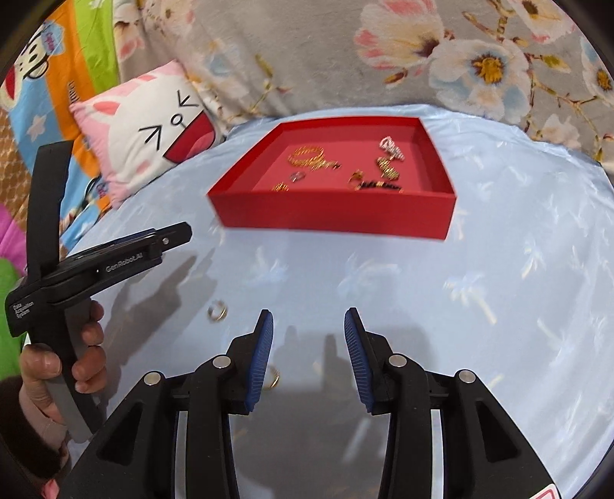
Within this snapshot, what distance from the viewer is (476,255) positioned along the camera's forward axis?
6.95 inches

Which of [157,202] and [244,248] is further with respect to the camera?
[157,202]

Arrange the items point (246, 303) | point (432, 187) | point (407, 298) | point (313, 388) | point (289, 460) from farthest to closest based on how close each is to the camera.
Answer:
point (432, 187) → point (246, 303) → point (407, 298) → point (313, 388) → point (289, 460)

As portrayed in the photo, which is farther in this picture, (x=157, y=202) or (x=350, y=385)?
(x=157, y=202)

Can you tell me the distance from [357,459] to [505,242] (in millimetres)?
226

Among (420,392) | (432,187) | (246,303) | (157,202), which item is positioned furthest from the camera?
(157,202)

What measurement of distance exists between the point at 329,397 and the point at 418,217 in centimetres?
15.6

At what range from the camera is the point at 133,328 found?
0.602 ft

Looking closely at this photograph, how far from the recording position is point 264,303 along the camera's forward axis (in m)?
0.185

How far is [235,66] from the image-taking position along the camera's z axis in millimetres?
423

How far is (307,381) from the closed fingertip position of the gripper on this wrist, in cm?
4.2

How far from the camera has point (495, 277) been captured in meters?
0.157

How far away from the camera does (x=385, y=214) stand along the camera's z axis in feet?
0.635

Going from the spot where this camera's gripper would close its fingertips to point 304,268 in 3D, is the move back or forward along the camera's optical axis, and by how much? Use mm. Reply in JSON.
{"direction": "forward", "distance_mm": 74}

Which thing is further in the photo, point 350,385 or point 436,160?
point 436,160

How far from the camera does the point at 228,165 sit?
1.342 feet

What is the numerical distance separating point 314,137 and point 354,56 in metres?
0.211

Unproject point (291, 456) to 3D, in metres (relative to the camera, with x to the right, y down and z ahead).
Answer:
(-0.010, 0.115, 0.103)

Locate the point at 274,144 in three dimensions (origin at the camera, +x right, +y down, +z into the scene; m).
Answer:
(-0.057, -0.189, 0.360)

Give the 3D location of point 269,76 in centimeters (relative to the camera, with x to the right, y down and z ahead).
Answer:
(-9.0, -42.8, 43.3)

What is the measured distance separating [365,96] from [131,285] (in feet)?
1.788

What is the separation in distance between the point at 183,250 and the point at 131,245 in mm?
142

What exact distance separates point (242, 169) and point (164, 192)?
230 millimetres

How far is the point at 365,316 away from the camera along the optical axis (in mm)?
162

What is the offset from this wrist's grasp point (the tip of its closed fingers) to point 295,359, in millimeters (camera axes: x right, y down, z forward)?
(-10, 31, 19)

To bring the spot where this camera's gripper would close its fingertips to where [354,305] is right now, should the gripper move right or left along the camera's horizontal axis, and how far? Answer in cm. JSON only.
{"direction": "right", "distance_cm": 3.3}

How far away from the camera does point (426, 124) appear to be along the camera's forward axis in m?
0.331
